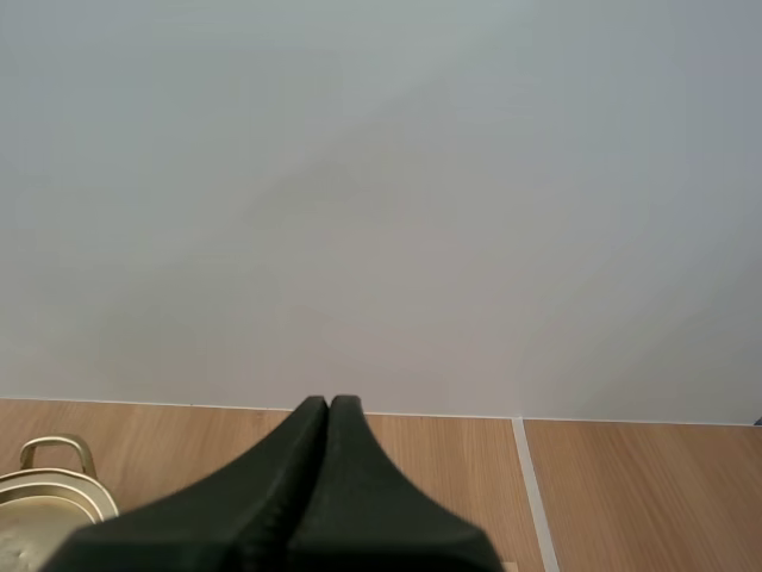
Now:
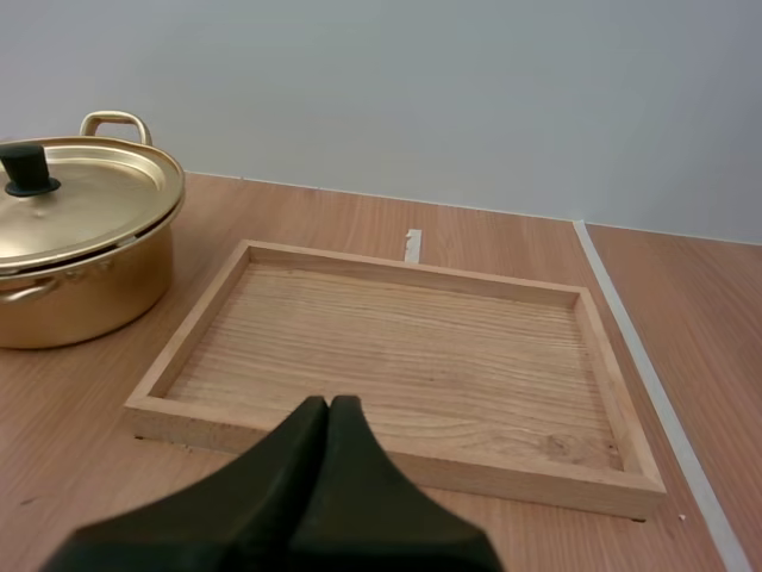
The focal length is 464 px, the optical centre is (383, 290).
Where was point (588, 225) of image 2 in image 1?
[526, 421]
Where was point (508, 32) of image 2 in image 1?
[424, 305]
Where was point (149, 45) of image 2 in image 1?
[79, 325]
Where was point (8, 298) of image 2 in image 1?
out of view
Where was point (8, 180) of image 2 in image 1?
out of view
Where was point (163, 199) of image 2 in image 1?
out of view
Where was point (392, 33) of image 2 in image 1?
[312, 310]
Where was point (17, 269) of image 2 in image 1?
out of view
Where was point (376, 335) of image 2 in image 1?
out of view
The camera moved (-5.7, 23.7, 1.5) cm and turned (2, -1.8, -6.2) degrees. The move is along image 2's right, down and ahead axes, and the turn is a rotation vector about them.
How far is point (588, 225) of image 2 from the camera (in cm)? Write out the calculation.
Same point in image 1: (526, 421)
Lens distortion: small
Without the rotation = (526, 421) rotated by (-2, 1.8, 6.2) degrees = (528, 456)
Parallax in y = 456 - 225 = 231 px
Pixels from centre = 456 - 290 = 166 px
Depth = (focal length * move down - pixels from centre * move ahead) / parallax = (464 * 23.7 - 166 * 1.5) / 231 = (10996.8 - 249) / 231 = 10747.8 / 231 = 46.5 cm
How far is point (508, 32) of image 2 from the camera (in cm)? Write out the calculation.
Same point in image 1: (424, 305)
Lens distortion: small
Without the rotation = (424, 305) rotated by (-2, 1.8, 6.2) degrees = (436, 326)
Parallax in y = 326 - 32 = 294 px
Pixels from centre = 326 - 290 = 36 px
Depth = (focal length * move down - pixels from centre * move ahead) / parallax = (464 * 23.7 - 36 * 1.5) / 294 = (10996.8 - 54) / 294 = 10942.8 / 294 = 37.2 cm
